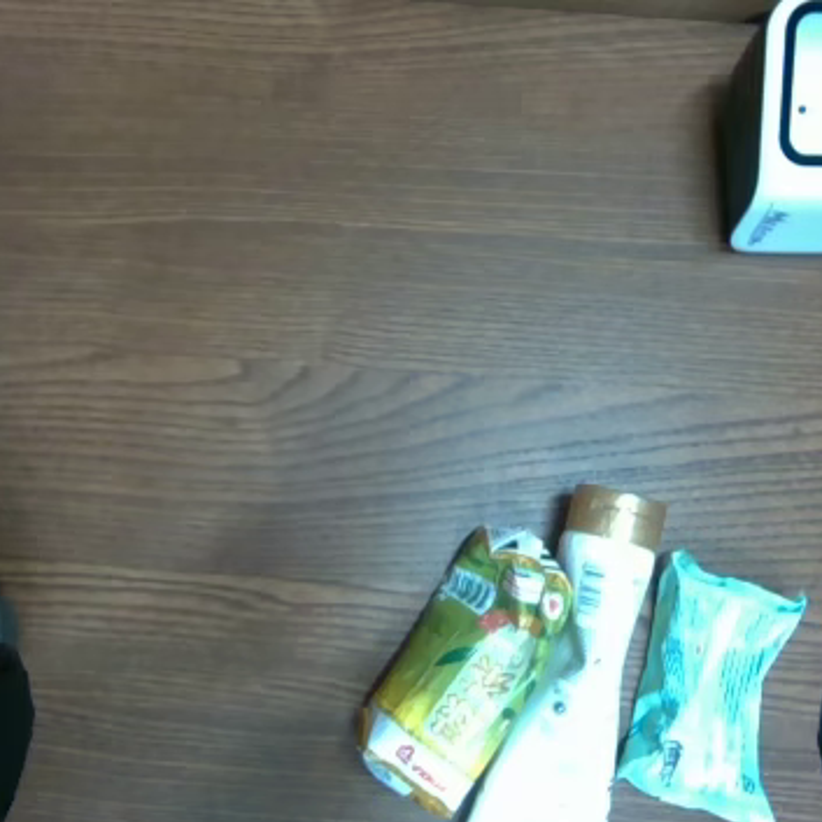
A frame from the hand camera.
Hey, the place where the packet near (459,683) is: how would the gold cap near (620,515) have to move to get there, in the camera's left/right, up/down and forward/back? In centimeters, please. Use signs: + is left and down and forward. Format: JSON
Answer:
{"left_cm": 8.0, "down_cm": 7.9, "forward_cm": -1.2}
In this gripper camera view, is the packet too wide to fit between fingers that open to 4 centimeters? Format: JSON
Answer:
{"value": true}
